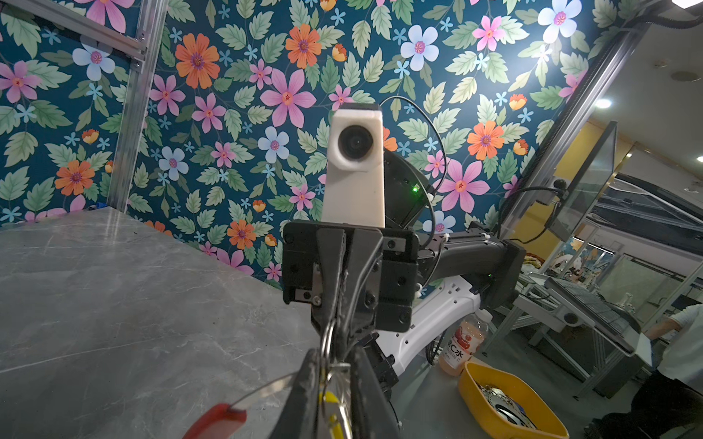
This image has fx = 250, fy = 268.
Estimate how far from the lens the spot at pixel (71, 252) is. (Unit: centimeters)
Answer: 50.2 centimeters
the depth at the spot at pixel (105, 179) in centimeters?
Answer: 67.3 centimeters
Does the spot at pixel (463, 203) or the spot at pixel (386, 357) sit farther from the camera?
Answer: The spot at pixel (463, 203)
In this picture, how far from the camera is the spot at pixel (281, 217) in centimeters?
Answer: 71.6 centimeters
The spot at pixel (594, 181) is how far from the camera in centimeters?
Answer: 56.2 centimeters
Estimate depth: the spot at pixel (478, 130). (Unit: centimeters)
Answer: 61.1 centimeters
